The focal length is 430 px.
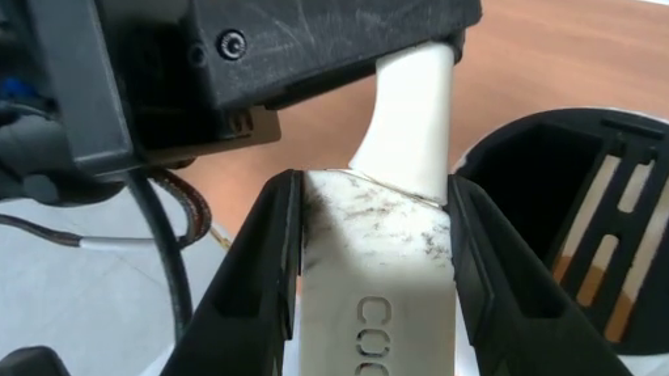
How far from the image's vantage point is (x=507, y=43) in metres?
0.622

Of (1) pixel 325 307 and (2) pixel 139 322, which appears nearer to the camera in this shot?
(1) pixel 325 307

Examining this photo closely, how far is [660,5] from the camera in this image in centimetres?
59.9

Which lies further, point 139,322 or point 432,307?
point 139,322

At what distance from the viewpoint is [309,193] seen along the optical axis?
0.123 metres

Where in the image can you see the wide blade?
[375, 305]

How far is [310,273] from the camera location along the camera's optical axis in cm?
12.0

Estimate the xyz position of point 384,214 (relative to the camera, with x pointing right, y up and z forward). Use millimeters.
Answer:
(14, -7, 120)

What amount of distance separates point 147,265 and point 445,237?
1.202m

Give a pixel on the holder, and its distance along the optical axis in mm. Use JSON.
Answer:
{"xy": [617, 237], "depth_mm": 207}

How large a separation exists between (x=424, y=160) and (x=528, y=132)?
0.162 meters

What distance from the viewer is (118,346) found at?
1.181 meters

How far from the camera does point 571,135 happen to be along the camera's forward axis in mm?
247

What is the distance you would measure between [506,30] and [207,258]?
101.8 cm

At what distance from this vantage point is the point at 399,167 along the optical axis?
0.123 metres

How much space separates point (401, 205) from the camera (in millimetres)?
120

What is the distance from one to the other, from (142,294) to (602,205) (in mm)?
1211

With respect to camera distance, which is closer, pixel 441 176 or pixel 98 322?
pixel 441 176

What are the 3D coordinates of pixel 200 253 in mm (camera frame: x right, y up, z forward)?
(-398, -196, 1282)
